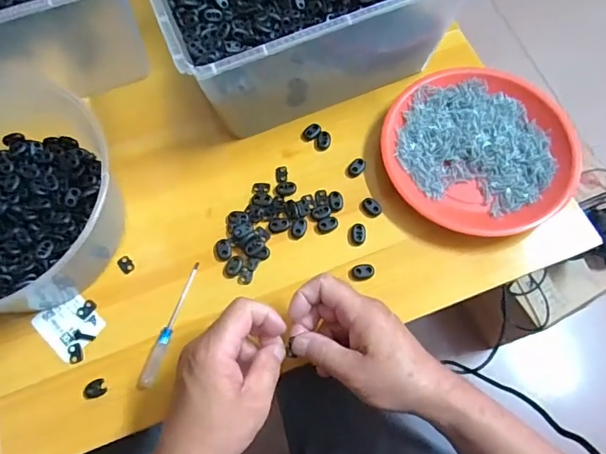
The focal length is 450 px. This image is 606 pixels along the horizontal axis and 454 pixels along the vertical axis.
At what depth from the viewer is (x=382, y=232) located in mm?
468

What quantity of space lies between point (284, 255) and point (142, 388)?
0.182m

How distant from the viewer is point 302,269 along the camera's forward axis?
0.459 m

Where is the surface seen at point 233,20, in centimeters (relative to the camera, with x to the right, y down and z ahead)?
(-8.2, -24.3, 53.6)

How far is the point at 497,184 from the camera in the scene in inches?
18.75

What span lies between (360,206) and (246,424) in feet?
0.802

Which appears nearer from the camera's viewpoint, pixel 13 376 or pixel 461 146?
pixel 13 376

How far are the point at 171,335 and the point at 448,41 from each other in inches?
18.46

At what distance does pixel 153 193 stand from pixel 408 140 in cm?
27.9

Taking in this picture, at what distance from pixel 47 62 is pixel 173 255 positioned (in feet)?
1.041

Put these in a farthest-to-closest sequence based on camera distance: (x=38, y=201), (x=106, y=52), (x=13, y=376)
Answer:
(x=106, y=52) > (x=38, y=201) > (x=13, y=376)

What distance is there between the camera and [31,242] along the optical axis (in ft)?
1.464

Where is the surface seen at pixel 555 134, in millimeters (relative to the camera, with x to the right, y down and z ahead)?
(267, -98, 482)

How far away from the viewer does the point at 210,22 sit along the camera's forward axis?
1.727ft

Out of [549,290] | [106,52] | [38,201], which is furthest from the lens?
[549,290]

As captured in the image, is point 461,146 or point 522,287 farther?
point 522,287

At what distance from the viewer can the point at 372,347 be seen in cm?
34.4

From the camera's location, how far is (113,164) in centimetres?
49.1

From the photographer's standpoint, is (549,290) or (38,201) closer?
(38,201)

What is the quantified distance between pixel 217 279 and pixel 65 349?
157mm

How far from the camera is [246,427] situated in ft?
1.057

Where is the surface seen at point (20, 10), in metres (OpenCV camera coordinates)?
(-0.257, -0.197, 0.413)

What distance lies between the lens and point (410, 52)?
51.1 centimetres
